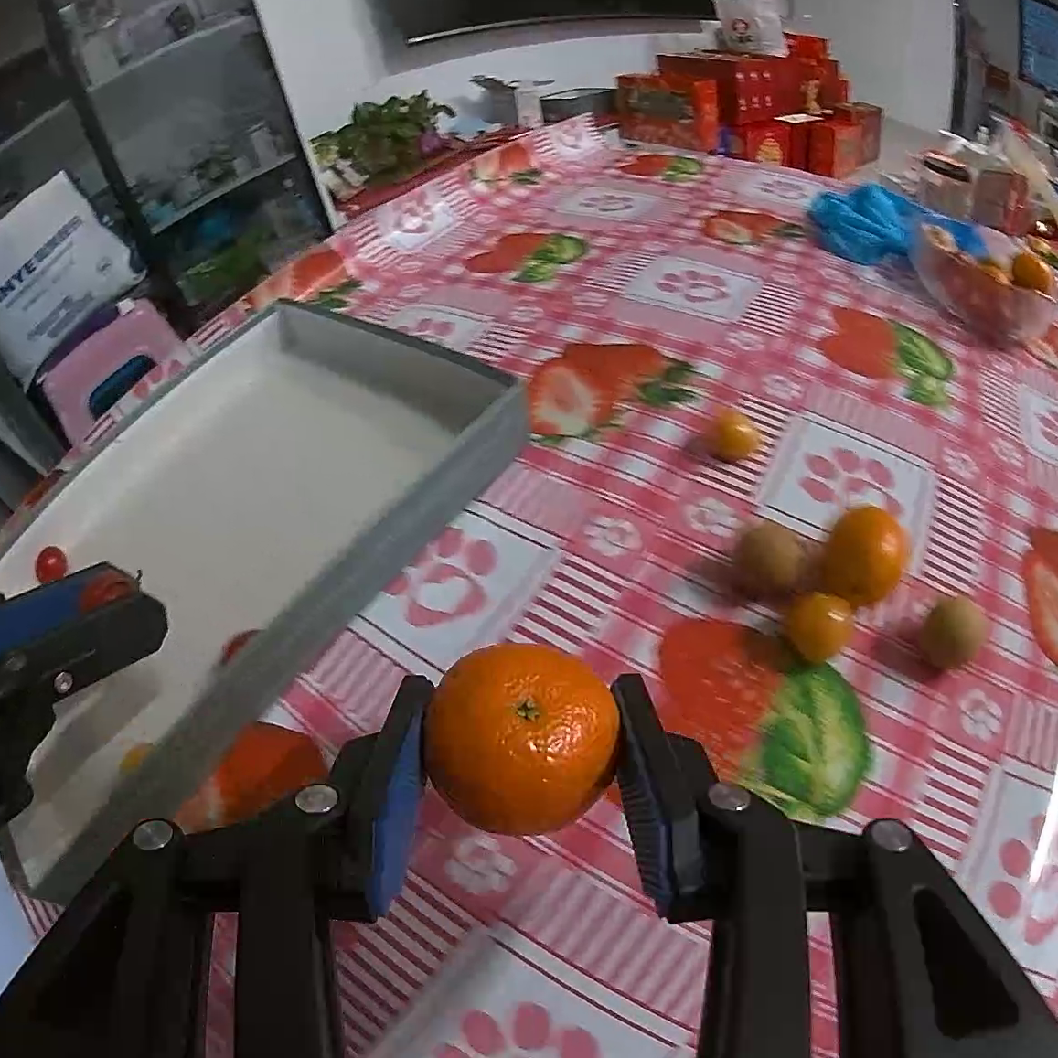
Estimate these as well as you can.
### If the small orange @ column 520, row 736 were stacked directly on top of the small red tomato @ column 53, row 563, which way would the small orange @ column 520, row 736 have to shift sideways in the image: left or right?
Left

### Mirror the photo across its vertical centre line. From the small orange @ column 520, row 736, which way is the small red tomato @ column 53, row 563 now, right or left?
Right

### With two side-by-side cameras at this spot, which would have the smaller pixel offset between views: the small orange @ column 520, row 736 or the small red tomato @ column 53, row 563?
The small red tomato

